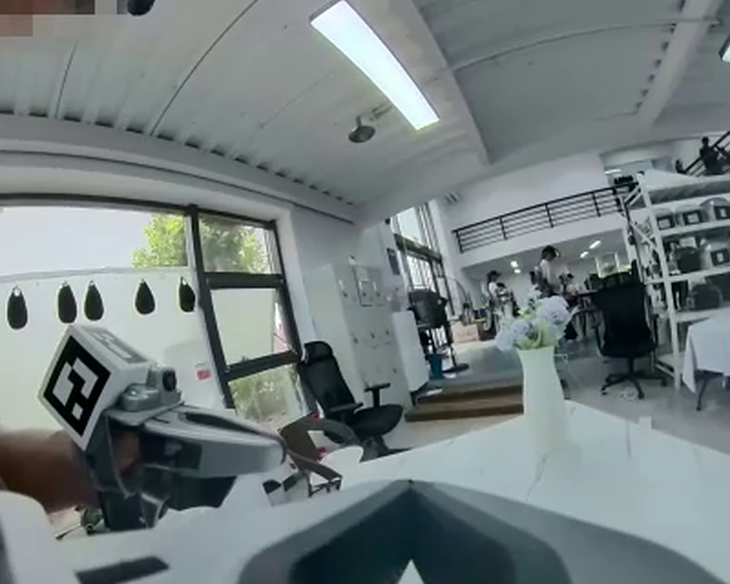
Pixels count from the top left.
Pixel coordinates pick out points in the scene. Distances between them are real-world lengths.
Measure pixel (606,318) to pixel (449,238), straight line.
3.04 m

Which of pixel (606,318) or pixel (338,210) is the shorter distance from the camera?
Pixel (606,318)

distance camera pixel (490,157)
2.91 m

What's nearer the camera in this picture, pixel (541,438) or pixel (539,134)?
Pixel (541,438)

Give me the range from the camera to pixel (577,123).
2.34 m

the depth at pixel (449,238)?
4.76 m

